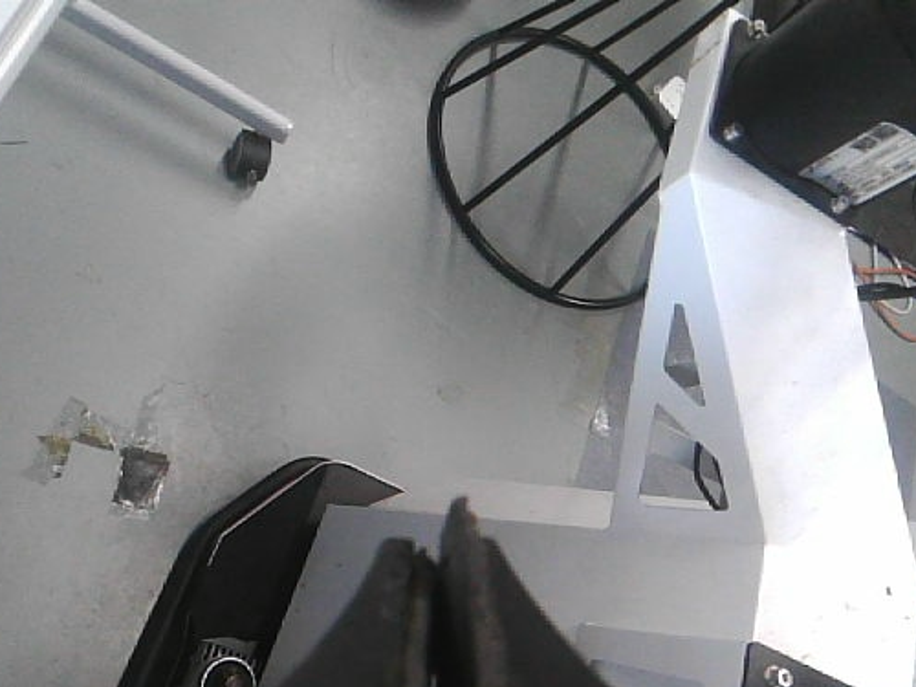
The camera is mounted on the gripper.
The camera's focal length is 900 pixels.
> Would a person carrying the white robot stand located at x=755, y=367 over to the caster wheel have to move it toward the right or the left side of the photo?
Left
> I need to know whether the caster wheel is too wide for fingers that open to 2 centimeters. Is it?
Yes
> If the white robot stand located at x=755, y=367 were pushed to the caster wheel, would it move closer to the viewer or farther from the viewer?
Farther
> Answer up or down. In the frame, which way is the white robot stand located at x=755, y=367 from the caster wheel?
Down
